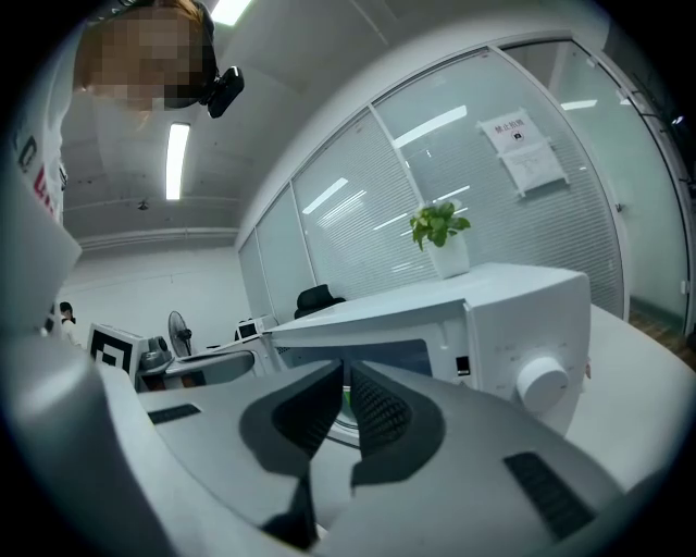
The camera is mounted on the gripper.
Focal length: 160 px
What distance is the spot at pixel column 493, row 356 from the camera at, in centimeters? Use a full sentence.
Along the camera's viewing axis, the spot at pixel column 493, row 356 is 8.7 cm out.

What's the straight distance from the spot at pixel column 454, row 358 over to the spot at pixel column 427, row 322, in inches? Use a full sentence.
Measured point to point, the spot at pixel column 454, row 358 and the spot at pixel column 427, row 322 are 1.7 in apart.

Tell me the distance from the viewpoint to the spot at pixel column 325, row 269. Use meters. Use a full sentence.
The spot at pixel column 325, row 269 lies at roughly 1.415 m from the camera.

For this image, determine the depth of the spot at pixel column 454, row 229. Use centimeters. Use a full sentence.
In this image, the depth of the spot at pixel column 454, row 229 is roughly 22.9 cm.

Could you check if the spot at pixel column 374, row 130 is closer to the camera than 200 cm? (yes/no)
Yes

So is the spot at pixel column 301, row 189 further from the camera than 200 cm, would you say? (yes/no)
No

